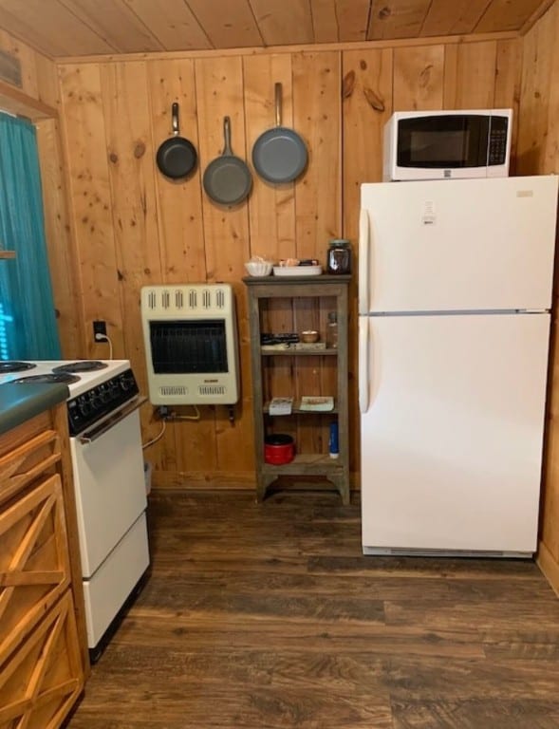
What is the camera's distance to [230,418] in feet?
10.6

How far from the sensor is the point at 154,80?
2891 mm

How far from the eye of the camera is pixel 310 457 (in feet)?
10.4

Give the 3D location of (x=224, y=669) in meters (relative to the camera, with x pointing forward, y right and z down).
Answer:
(1.90, -0.19, 1.03)

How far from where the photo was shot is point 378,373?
2346 mm

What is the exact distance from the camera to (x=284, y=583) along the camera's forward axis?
2.38 m

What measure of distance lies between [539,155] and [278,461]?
6.35 ft

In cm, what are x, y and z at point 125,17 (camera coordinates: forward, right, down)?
(239, -65, -147)

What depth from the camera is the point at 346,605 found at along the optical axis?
2219 mm

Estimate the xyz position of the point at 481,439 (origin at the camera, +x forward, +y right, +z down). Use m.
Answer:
(2.36, 0.85, 0.32)

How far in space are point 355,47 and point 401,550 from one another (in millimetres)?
2408

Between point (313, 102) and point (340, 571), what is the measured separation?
226 centimetres

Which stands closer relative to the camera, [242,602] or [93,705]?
[93,705]

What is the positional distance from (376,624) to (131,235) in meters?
2.25

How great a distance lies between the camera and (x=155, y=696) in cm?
180

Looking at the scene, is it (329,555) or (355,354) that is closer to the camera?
(329,555)

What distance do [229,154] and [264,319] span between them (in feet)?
2.87

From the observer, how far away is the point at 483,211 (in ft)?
7.18

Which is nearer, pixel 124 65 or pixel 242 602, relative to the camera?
pixel 242 602

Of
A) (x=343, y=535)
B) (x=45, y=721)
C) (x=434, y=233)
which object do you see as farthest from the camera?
(x=343, y=535)

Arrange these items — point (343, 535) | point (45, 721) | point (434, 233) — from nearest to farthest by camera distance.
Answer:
point (45, 721) < point (434, 233) < point (343, 535)

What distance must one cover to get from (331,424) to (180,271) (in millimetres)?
1186

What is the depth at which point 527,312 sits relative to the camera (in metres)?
2.24
